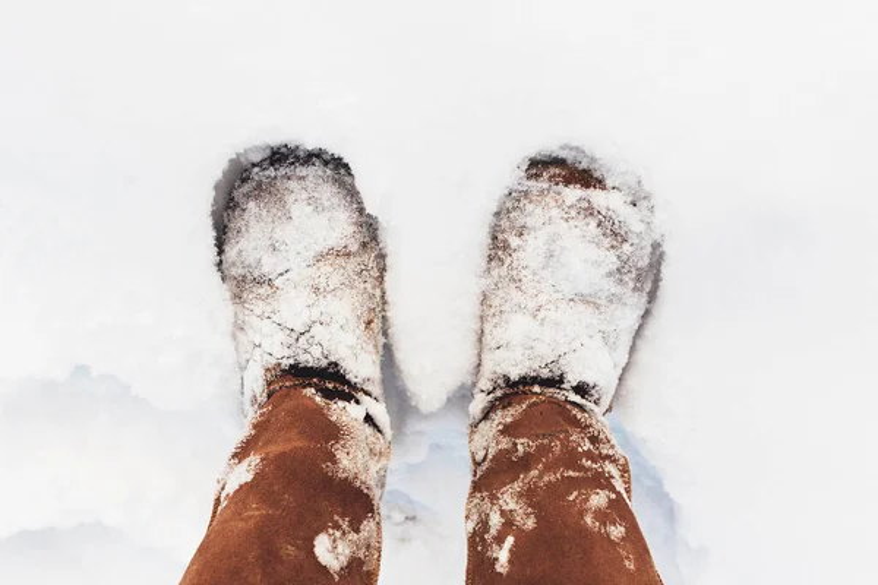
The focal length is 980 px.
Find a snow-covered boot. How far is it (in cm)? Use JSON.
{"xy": [303, 277], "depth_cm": 61.7}
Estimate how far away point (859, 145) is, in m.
0.581
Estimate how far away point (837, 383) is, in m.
0.611
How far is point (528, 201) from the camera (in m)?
0.629
